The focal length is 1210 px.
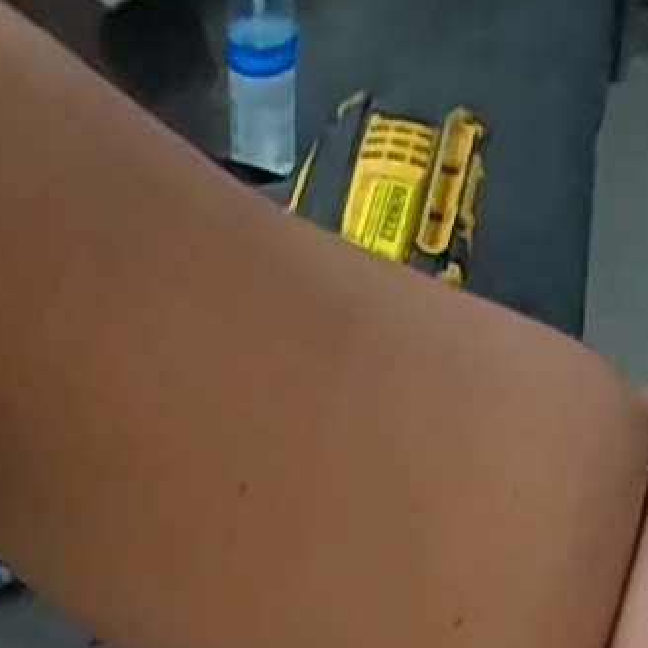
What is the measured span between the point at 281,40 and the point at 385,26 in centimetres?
16.3

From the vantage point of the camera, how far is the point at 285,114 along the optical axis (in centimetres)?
54.3

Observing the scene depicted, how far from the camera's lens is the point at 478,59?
25.57 inches

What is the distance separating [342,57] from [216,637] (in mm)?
512

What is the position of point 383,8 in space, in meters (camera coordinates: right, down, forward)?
(0.031, -0.168, 0.679)

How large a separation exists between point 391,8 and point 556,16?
86 millimetres

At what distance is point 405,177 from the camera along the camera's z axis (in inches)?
15.69

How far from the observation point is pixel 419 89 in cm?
68.8

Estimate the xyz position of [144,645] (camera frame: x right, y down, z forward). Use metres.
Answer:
(-0.036, 0.064, 0.233)

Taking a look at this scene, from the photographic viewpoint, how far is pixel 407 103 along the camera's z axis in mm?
700

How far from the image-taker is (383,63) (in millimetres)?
692

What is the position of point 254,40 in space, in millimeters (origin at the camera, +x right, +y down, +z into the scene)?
(-30, -118, 522)

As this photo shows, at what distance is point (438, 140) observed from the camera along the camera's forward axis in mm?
407

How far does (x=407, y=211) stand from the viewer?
39.0cm

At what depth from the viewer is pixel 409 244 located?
386 mm
